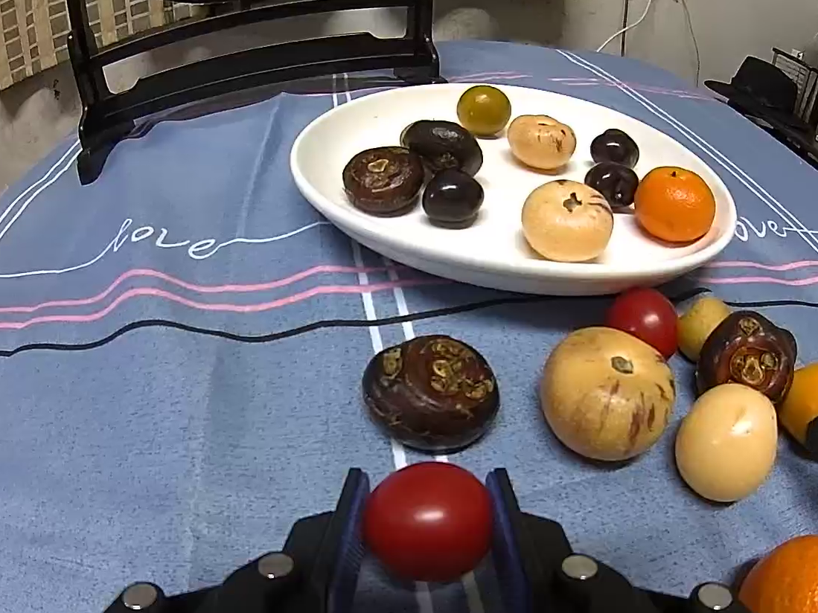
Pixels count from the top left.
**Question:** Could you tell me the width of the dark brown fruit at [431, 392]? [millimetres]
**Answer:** about 41 mm

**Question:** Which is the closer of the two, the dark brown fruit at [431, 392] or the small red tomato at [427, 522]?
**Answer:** the small red tomato

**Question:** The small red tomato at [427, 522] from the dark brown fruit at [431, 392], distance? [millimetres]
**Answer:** about 49 mm

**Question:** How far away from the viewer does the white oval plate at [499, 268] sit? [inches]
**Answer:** about 6.1 in

